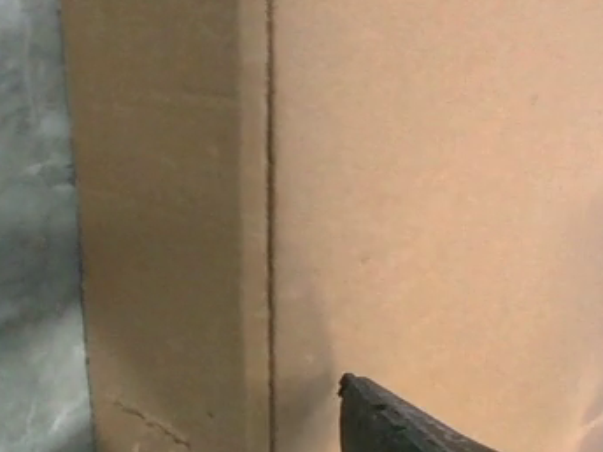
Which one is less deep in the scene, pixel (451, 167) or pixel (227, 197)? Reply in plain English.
Of pixel (451, 167) and pixel (227, 197), the lower depth value goes to pixel (227, 197).
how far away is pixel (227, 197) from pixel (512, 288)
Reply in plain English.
The real-world distance between pixel (512, 288) and pixel (227, 197) is approximately 10 centimeters.
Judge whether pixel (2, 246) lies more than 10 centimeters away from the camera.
yep
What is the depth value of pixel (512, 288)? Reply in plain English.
Pixel (512, 288) lies at roughly 21 centimeters from the camera.
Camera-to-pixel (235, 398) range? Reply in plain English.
Measured from the camera, pixel (235, 398) is 14 centimeters away.
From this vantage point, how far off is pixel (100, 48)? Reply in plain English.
Seen from the camera, pixel (100, 48) lies at a depth of 16 centimeters.
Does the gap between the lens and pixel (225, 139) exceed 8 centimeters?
yep
